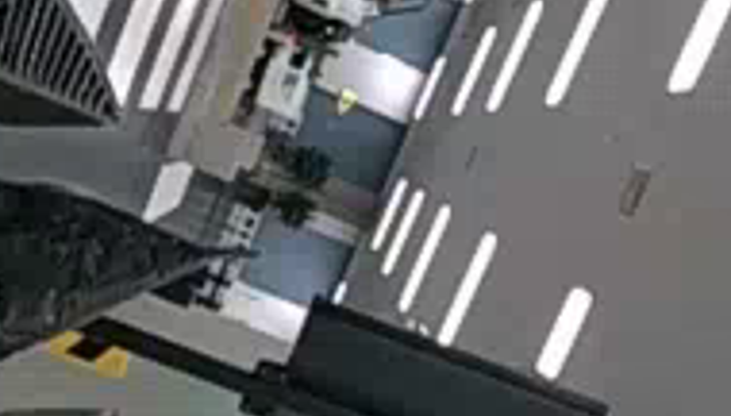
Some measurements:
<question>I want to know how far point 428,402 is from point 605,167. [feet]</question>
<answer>My estimate is 11.1 ft.</answer>
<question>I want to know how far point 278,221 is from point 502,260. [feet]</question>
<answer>My estimate is 24.7 ft.</answer>
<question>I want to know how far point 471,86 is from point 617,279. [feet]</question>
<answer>My estimate is 21.1 ft.</answer>
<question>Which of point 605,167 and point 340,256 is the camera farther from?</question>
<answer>I think point 340,256.</answer>
